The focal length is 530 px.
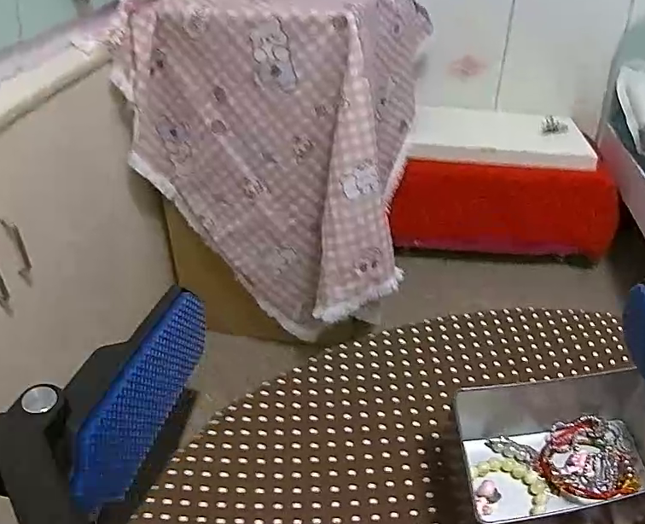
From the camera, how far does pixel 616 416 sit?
333mm

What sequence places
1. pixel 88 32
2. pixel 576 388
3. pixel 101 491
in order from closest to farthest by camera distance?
1. pixel 101 491
2. pixel 576 388
3. pixel 88 32

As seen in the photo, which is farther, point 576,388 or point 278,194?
point 278,194

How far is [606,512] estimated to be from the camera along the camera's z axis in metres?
0.239

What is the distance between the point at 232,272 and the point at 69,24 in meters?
0.643

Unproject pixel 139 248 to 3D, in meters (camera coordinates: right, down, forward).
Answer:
(-0.405, -0.014, 1.122)

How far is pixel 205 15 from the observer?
0.871 meters

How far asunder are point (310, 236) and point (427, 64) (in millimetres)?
817

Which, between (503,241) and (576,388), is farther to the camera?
(503,241)

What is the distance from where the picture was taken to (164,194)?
111.2 centimetres

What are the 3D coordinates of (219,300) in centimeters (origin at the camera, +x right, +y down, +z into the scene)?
(-25.3, 10.1, 128.6)

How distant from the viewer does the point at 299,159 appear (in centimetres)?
98.2

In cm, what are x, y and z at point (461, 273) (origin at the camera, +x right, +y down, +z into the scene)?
(41.1, 4.0, 154.8)

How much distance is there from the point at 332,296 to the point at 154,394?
3.032 ft

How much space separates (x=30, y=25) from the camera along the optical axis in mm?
745

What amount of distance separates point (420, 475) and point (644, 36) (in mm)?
1603

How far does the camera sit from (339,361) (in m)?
0.409

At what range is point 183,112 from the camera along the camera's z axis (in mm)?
989

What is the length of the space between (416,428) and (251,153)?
75.0 cm

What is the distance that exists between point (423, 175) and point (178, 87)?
0.714 metres

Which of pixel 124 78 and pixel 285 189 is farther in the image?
pixel 285 189

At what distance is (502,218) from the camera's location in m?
1.442

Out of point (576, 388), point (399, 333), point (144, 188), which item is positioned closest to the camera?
point (576, 388)
